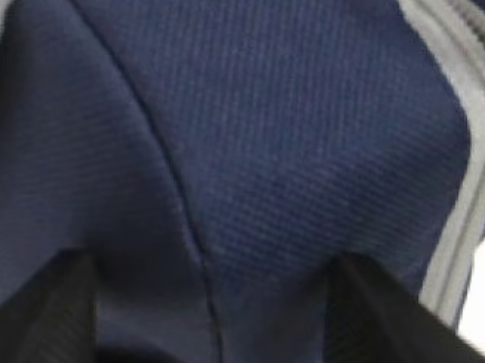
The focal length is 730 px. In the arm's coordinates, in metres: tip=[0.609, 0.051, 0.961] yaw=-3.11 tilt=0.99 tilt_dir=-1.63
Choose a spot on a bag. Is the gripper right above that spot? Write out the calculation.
Bag: at (203, 55)
Where the gripper would land: (219, 341)
Gap right in the picture: about -0.008 m
Gap up in the picture: about 0.027 m
Picture right, in the arm's axes = (cos(yaw), sin(yaw)) = (cos(-3.11), sin(-3.11)) = (-1.000, -0.032)
Picture up, in the arm's axes = (-sin(yaw), cos(yaw)) = (0.032, -1.000)
Move = gap right * picture right + gap up * picture up = -0.008 * (-1.000, -0.032) + 0.027 * (0.032, -1.000) = (0.009, -0.027) m
Target = tip + move = (0.609, 0.051) + (0.009, -0.027) = (0.618, 0.024) m
Distance to move = sqrt(0.009^2 + (-0.027)^2) = 0.028 m
Lined up (within 0.02 m)? 0.028 >= 0.02, so no
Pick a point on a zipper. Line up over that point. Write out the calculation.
Zipper: at (484, 68)
Where the gripper would land: (219, 341)
Gap right in the picture: about 0.037 m
Gap up in the picture: about 0.035 m
Picture right, in the arm's axes = (cos(yaw), sin(yaw)) = (cos(-3.11), sin(-3.11)) = (-1.000, -0.032)
Picture up, in the arm's axes = (-sin(yaw), cos(yaw)) = (0.032, -1.000)
Move = gap right * picture right + gap up * picture up = 0.037 * (-1.000, -0.032) + 0.035 * (0.032, -1.000) = (-0.036, -0.036) m
Target = tip + move = (0.609, 0.051) + (-0.036, -0.036) = (0.573, 0.015) m
Distance to move = sqrt((-0.036)^2 + (-0.036)^2) = 0.051 m
Lined up to begin with (within 0.02 m)? 0.051 >= 0.02, so no
